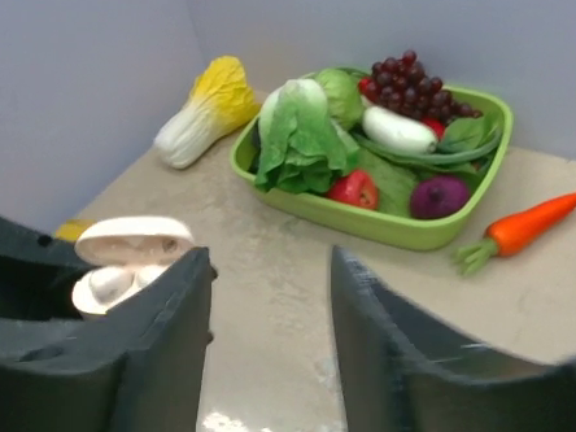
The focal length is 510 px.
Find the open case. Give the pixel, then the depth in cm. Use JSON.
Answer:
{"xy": [126, 262], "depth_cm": 22.7}

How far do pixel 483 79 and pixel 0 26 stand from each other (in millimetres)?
675

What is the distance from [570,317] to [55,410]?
61.8cm

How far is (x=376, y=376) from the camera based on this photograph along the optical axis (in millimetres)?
78

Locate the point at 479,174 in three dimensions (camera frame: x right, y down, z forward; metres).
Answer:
(0.244, -0.053, 0.655)

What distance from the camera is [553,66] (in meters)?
0.65

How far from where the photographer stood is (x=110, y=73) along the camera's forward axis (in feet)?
2.77

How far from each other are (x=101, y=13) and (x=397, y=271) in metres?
0.61

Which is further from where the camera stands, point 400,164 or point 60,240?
point 400,164

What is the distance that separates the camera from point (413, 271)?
25.17 inches

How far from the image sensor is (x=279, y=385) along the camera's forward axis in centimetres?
57.0

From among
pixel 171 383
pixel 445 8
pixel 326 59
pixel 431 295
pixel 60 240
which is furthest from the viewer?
pixel 326 59

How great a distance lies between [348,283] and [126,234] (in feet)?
0.43

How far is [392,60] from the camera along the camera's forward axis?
722 millimetres

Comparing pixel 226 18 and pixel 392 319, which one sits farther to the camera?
pixel 226 18

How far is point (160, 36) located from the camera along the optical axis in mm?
911

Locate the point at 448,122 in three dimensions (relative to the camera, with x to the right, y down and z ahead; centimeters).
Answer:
(22.6, -13.2, 72.1)

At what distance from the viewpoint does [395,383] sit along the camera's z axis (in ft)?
0.22
